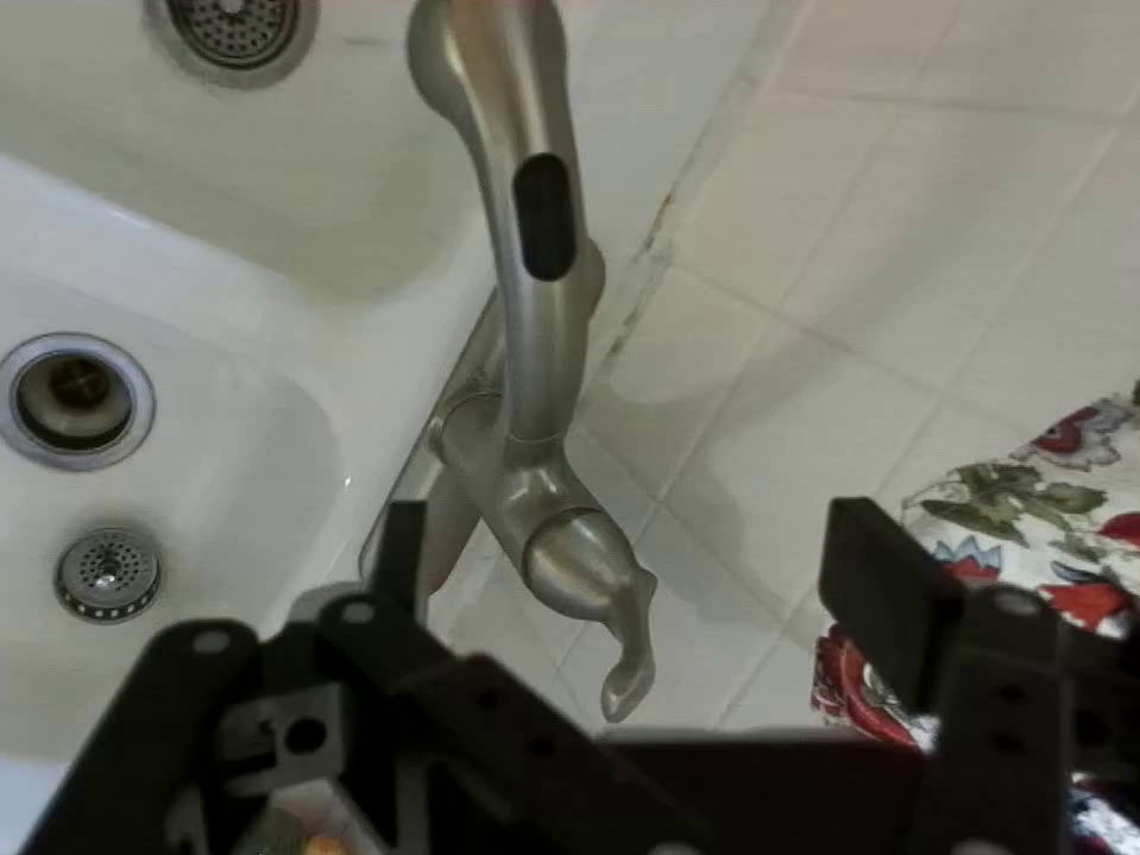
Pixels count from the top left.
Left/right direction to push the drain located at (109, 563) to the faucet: right.
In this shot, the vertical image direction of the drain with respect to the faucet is down.
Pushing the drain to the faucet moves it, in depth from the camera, closer
